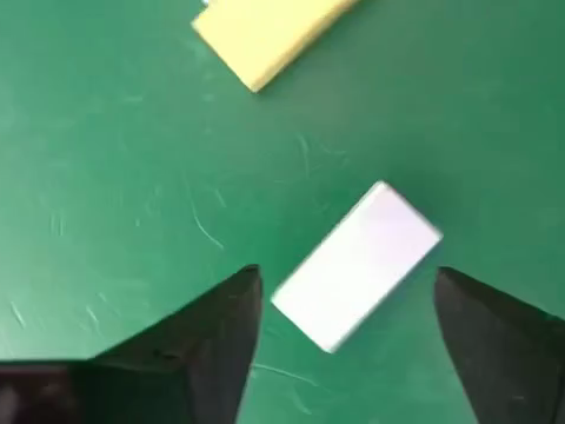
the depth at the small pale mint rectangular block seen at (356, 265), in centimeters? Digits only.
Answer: 13.4
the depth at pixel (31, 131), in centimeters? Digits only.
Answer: 15.8
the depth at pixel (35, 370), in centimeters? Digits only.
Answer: 3.7
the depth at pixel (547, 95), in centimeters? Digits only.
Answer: 13.2
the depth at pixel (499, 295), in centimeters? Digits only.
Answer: 8.1
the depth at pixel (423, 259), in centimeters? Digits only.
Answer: 14.5
